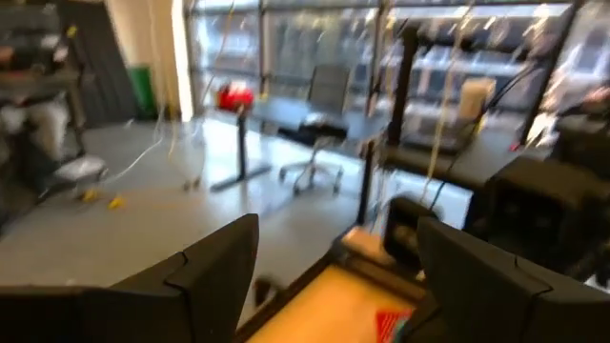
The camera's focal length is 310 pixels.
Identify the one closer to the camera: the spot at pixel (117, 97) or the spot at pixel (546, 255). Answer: The spot at pixel (546, 255)
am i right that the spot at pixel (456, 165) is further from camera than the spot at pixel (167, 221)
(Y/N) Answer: N
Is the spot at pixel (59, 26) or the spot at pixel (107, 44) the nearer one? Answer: The spot at pixel (59, 26)
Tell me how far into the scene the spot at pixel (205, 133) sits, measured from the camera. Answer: 433cm
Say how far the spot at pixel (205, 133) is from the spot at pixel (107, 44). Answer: 176cm
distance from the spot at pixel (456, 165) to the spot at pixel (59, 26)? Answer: 297cm
